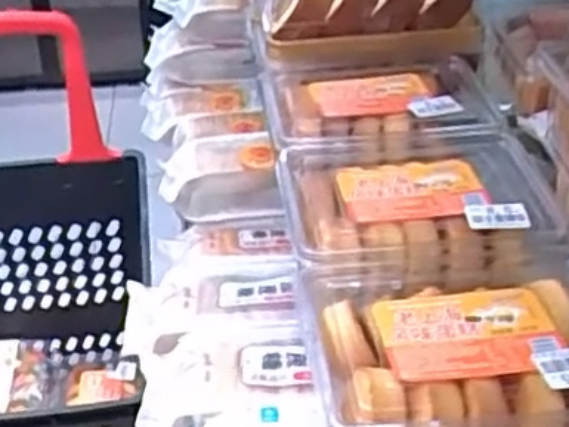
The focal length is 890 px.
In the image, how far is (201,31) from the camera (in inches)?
59.96

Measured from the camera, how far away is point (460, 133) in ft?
2.31

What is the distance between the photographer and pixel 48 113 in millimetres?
2680

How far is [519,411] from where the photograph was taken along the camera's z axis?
0.46 meters

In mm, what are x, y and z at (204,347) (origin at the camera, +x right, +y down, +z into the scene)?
(-81, 137, 896)

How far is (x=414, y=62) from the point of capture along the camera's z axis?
2.661ft

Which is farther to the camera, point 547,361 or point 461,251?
point 461,251

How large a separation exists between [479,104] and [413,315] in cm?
29.6

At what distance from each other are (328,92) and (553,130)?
190 mm

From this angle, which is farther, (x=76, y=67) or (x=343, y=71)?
(x=76, y=67)

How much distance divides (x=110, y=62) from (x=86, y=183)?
54.25 inches

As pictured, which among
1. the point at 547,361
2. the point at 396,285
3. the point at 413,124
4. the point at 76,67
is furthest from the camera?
the point at 76,67

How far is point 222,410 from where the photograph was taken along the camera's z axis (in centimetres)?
82.5

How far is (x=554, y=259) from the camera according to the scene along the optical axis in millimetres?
570

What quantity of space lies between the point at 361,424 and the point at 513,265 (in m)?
0.17

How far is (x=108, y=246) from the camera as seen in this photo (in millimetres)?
1416

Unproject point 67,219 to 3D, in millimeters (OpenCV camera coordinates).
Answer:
(-339, 9, 1371)

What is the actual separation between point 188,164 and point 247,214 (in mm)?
110

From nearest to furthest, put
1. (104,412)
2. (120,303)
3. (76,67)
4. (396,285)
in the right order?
1. (396,285)
2. (104,412)
3. (76,67)
4. (120,303)

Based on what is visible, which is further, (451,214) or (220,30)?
(220,30)

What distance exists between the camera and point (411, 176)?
65.5 cm

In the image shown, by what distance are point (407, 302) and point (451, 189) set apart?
0.430 feet

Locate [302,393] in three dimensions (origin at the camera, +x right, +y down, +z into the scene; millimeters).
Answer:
(17, 170, 836)
